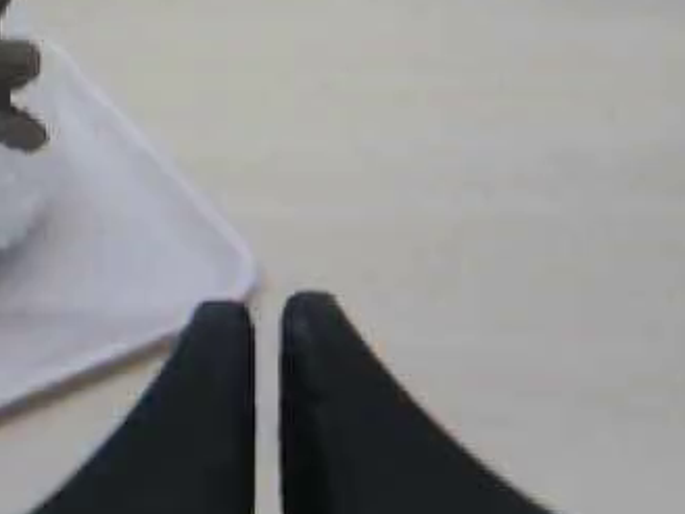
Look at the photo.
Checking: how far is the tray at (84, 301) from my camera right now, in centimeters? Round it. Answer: 42
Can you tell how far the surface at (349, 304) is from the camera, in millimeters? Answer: 429
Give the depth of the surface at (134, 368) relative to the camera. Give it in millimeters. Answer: 391
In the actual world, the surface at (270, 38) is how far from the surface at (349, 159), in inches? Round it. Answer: 5
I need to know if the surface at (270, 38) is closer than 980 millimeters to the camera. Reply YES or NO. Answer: YES
